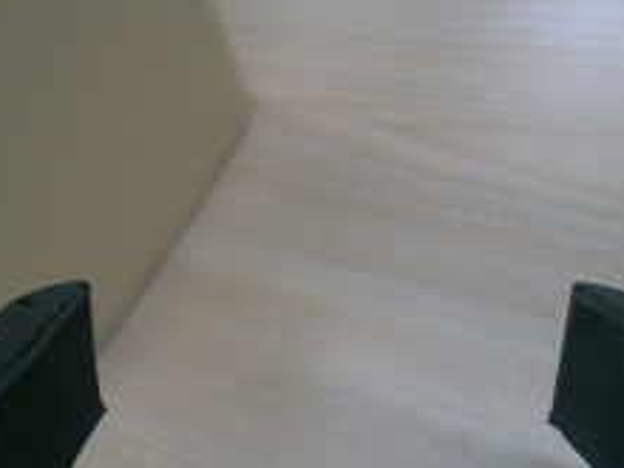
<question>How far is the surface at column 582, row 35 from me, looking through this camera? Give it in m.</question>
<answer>0.196 metres</answer>
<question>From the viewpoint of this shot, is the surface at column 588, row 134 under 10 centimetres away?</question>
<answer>no</answer>
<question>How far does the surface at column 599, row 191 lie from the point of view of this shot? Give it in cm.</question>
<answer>16.2 centimetres</answer>
